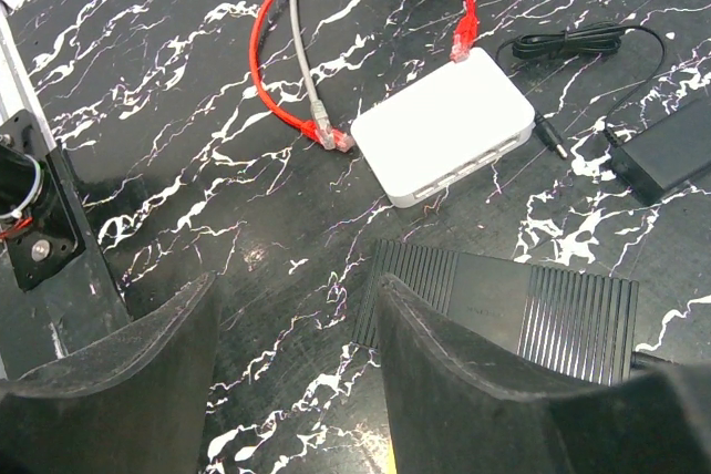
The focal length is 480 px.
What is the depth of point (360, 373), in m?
0.300
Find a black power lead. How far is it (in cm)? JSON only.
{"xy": [594, 39], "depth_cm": 30.4}
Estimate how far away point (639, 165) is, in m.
0.260
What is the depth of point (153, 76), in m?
0.455
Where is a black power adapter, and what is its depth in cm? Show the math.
Location: (691, 140)
Edge pixels: (659, 121), (694, 177)
Apparent size = √((694 − 659)² + (177 − 121)²) = 66 px
Real size ≈ 3.6 cm
Distance from the camera = focal length × real size ÷ apparent size = 480 × 3.6 ÷ 66 = 26.2 cm
